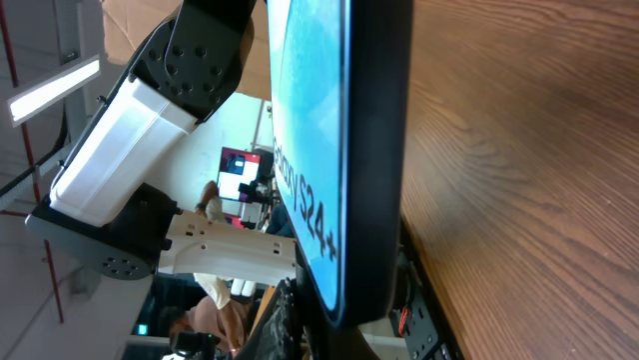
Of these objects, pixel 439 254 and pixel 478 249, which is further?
pixel 439 254

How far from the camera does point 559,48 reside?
336mm

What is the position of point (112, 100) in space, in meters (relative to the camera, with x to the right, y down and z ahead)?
(-0.151, -0.058, 0.237)

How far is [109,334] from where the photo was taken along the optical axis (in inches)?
167.99

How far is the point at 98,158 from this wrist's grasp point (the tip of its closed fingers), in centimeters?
25.1

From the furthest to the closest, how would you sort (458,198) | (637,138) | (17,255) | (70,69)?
(17,255), (70,69), (458,198), (637,138)

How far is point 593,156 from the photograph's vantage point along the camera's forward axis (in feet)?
0.918

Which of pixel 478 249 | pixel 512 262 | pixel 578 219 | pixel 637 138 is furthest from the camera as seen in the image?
pixel 478 249

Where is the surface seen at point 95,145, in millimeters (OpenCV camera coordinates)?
(-177, -26, 257)

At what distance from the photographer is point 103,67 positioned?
3649mm

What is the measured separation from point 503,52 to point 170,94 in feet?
1.336

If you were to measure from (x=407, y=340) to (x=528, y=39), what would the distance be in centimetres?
41.1

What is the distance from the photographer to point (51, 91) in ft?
9.026

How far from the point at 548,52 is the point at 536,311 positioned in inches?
10.57

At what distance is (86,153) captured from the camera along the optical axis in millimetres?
263

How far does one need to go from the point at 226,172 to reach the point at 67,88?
5.511ft

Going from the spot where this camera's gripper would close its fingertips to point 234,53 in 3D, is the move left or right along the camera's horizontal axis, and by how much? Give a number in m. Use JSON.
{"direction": "left", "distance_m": 0.051}

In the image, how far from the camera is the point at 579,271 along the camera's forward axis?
0.270 meters

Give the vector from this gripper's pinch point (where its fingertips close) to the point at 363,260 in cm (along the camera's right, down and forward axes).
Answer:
(0.6, -2.5, -5.5)

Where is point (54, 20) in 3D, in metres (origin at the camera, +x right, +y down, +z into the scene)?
(-2.596, -1.561, 3.179)

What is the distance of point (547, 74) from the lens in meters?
0.343

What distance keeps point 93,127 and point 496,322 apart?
1.384ft

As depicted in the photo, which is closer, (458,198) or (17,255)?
(458,198)

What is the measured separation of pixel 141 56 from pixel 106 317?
530.7cm

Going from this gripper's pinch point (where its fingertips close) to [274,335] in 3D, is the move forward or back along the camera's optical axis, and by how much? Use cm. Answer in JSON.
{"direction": "back", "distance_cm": 3.3}

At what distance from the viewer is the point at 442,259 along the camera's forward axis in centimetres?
44.2

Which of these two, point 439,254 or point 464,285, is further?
point 439,254
